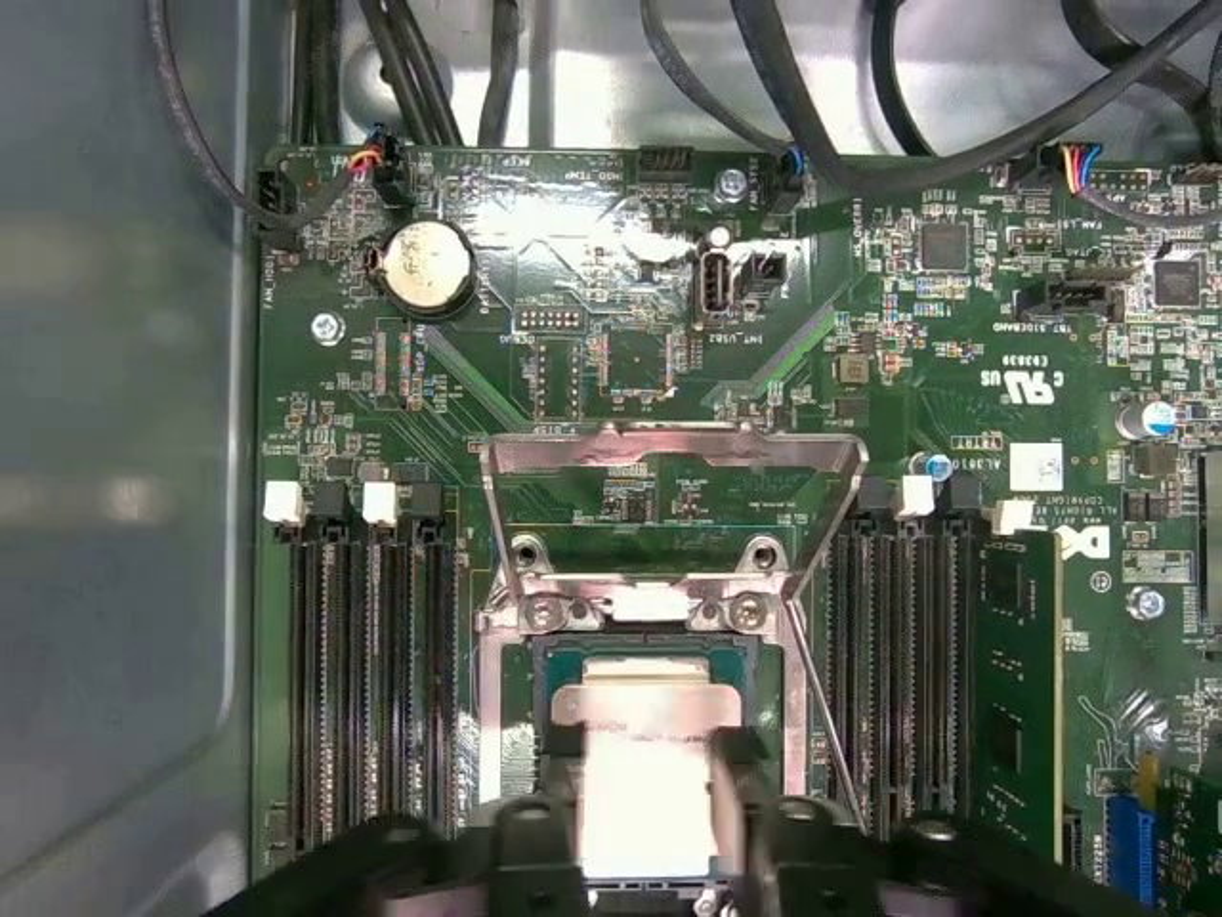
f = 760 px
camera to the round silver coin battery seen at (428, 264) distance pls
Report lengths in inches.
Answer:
6.8 inches.
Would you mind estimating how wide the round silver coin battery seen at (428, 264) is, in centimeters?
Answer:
2.4 centimeters.
